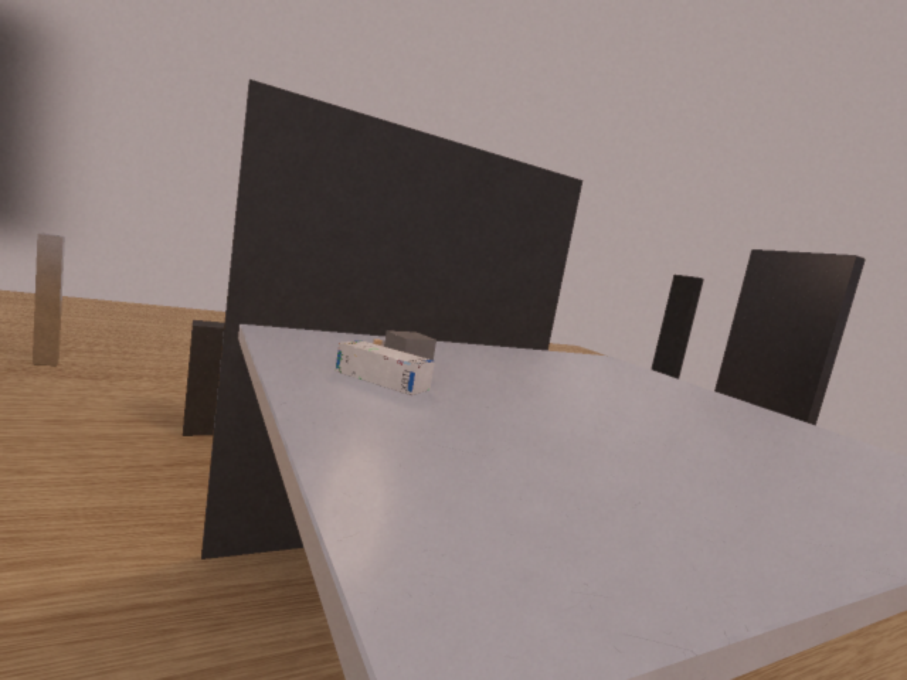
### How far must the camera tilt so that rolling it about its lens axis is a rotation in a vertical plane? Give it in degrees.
9

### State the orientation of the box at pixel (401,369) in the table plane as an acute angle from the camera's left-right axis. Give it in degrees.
27

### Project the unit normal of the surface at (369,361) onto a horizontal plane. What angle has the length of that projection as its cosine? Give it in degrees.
0

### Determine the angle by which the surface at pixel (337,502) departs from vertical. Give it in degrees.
90

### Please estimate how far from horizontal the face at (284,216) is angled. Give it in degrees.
90

